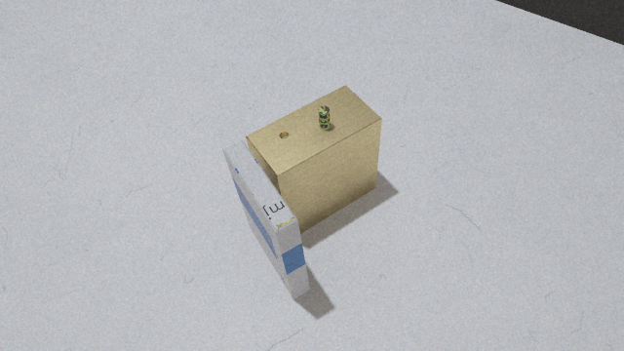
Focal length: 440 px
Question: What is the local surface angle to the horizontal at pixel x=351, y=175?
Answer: 90 degrees.

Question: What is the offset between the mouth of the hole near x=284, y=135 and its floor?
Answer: 0.3cm.

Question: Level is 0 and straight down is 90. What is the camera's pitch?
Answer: 54 degrees.

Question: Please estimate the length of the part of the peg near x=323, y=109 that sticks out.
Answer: 1.2cm.

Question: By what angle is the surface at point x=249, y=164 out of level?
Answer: 1 degree.

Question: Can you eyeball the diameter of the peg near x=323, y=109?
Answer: 0.6cm.

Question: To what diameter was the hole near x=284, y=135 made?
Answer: 0.5cm.

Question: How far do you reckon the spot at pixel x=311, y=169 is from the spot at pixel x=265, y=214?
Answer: 4.8cm.

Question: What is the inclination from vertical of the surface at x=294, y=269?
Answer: 0 degrees.

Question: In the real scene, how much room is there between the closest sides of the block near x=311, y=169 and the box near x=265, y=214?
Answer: 0.5cm.

